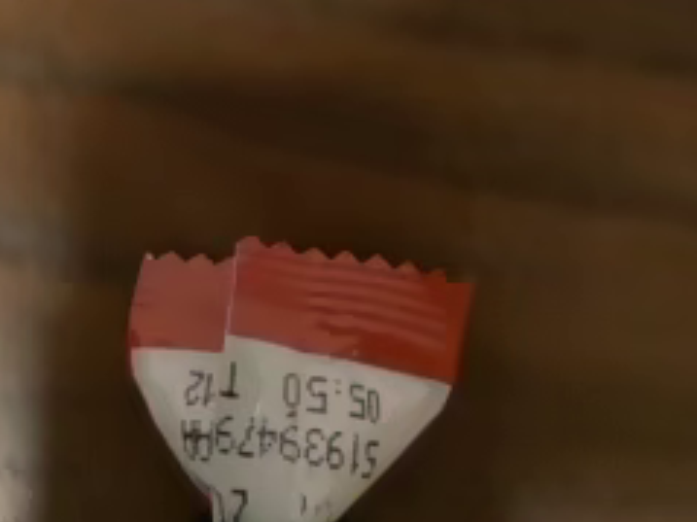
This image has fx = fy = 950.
How far off is the surface at (62,33) from the surface at (36,374) in meters?
Close to 0.034 meters.

How far off is the surface at (651,336) from the surface at (444,380) in meters?
Close to 0.022 meters.

How far off is the surface at (660,53) from the surface at (258,465) in meters?
Close to 0.054 meters.

Give me the range from the camera to the surface at (660,53). Report lengths in meters.
Approximately 0.093 meters.

Guess how far the surface at (400,360) is from the lens. Report lengths in meters.
0.087 meters or so.

